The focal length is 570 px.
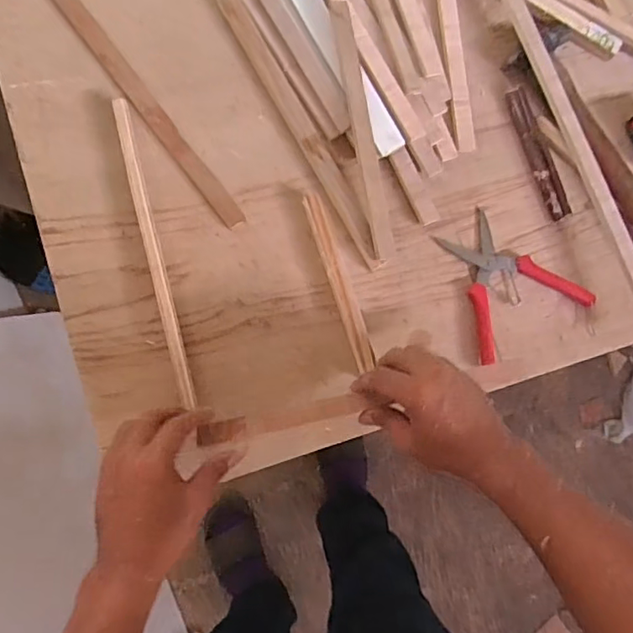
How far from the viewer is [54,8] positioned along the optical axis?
621 millimetres

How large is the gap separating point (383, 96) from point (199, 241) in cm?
26.1

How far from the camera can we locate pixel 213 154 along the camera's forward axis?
0.635 metres

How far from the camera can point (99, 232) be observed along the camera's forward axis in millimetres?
592

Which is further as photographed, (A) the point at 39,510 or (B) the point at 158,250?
(A) the point at 39,510

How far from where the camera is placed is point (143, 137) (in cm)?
61.8

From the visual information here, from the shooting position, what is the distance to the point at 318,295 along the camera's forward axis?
0.618 m

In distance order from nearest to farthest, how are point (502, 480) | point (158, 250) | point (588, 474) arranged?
point (502, 480), point (158, 250), point (588, 474)

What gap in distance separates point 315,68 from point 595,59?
14.05 inches

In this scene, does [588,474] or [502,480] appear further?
[588,474]

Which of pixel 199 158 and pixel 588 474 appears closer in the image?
pixel 199 158

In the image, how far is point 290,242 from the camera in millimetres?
621

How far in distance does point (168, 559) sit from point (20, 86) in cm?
50.5

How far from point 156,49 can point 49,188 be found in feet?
0.665

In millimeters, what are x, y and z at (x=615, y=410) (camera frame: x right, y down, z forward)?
(800, 250, 1514)

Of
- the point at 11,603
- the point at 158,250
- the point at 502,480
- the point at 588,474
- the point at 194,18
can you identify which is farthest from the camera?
the point at 588,474

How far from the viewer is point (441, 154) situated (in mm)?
653

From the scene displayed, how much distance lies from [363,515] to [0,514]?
0.717 m

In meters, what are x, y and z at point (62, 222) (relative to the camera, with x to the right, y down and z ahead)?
(-0.260, -0.097, 0.579)

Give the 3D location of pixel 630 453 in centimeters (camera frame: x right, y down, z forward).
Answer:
(83.1, 36.4, 150.0)

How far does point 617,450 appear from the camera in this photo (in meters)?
1.499

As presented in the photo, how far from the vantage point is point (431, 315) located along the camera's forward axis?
25.11 inches

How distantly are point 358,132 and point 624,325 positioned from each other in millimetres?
373
